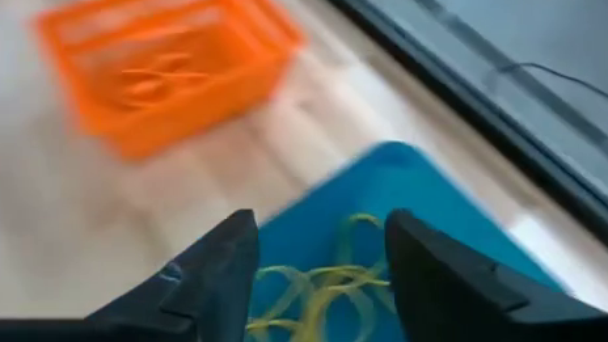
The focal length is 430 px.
The z-distance from the camera to the spot at pixel [26, 92] is 30.8 cm.
Between the spot at pixel [256, 305] and the spot at pixel [574, 89], the one lying at greater depth is the spot at pixel [574, 89].
In this image, the depth of the spot at pixel [594, 270] is roughly 27.9 cm.
The Euclidean distance from the spot at pixel [71, 203] to the spot at pixel [26, 92] measures 10.7 cm.
For the spot at pixel [397, 85] versus the spot at pixel [536, 209], the deeper object is the spot at pixel [397, 85].
